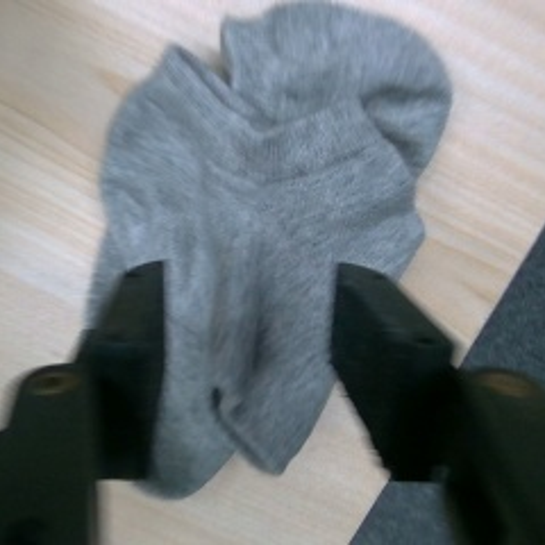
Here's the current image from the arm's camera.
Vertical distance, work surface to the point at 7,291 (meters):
0.000
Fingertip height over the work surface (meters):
0.048
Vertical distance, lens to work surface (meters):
0.158
